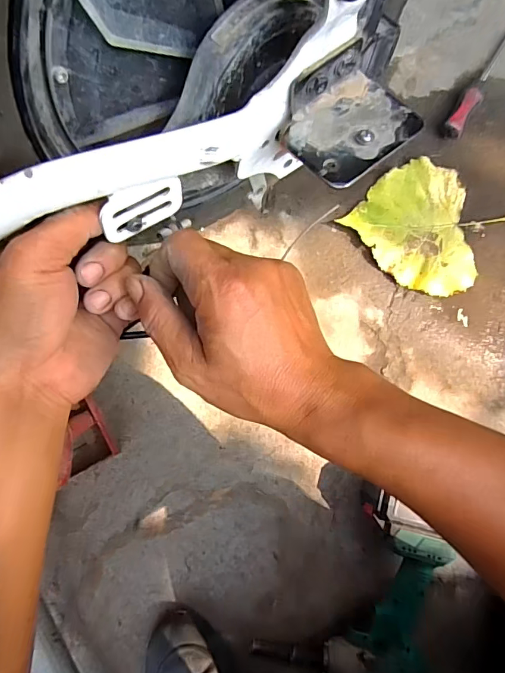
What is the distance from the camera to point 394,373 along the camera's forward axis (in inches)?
23.09

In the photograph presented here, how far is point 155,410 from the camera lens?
55.9cm

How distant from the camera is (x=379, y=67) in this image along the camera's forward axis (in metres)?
0.319

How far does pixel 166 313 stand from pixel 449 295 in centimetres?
48.6

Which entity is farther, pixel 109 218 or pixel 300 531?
pixel 300 531

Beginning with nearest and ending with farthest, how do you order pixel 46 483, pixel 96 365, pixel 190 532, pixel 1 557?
pixel 1 557
pixel 46 483
pixel 96 365
pixel 190 532

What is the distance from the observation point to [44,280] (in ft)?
0.735

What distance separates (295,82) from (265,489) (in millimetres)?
452

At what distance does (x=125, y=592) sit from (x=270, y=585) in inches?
6.90

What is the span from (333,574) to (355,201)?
0.497m

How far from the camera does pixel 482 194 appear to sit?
63.2 centimetres

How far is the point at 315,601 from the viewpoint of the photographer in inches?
20.84

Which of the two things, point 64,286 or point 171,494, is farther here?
point 171,494

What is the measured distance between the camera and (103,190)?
0.748ft

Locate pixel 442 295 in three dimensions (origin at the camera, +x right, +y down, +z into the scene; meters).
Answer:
(0.264, -0.056, 0.602)

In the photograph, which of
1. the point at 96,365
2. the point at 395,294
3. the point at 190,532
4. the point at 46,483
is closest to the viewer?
the point at 46,483

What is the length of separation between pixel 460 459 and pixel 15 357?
229 mm

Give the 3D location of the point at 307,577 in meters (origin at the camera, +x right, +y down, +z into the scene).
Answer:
(0.068, 0.299, 0.534)

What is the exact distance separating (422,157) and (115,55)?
1.666ft

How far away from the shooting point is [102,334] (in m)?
0.277

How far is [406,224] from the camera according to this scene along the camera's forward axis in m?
0.619

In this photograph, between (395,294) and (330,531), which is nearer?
(330,531)

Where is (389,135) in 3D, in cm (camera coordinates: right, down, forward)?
(7.5, -10.9, 23.9)
